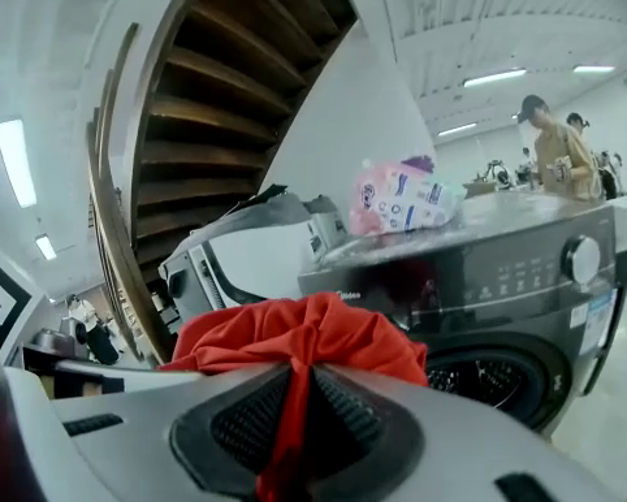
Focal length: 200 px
**Question:** Depth to pixel 186,297, please. Report lengths in m. Number only.
**Answer:** 0.682

**Question:** Tell me: pixel 148,327 or pixel 288,215, which is nearer the camera?
**Answer:** pixel 288,215

**Question:** What distance separates pixel 474,234 from the camera in m? Number only.
**Answer:** 0.245

**Question:** how far is pixel 288,215 from pixel 394,117 in real life
Report lengths in m. Number only.
**Answer:** 1.446

